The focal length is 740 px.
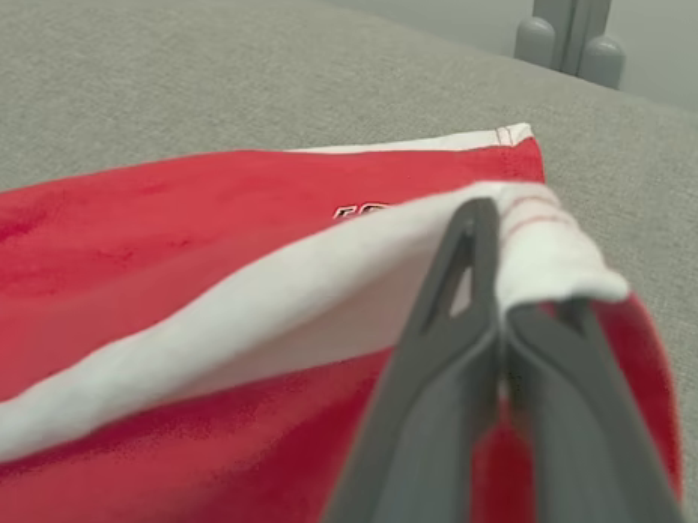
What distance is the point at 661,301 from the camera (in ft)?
0.962

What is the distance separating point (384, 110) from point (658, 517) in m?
0.342

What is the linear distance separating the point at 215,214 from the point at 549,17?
505mm

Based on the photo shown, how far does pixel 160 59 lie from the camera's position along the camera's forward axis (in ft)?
1.389

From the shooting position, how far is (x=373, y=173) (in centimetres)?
32.7

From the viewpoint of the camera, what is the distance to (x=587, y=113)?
15.42 inches

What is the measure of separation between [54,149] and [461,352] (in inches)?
13.08

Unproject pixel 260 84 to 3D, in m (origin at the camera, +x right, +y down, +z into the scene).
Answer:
(-0.046, -0.095, 0.405)

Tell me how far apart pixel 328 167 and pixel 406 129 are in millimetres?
63

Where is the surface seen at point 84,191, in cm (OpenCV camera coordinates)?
(-10.5, -2.9, 32.2)

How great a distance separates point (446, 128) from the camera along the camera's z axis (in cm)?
37.6

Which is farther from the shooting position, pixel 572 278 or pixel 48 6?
pixel 48 6

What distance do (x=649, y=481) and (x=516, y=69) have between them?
1.309 feet

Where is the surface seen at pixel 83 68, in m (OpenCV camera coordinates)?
(-0.141, -0.105, 0.417)

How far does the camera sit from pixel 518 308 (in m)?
0.083

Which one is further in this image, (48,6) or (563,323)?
(48,6)

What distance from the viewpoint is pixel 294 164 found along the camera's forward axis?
13.14 inches

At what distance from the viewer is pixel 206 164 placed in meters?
0.337

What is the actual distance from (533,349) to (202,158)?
0.921ft

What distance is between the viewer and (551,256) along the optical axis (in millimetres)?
88
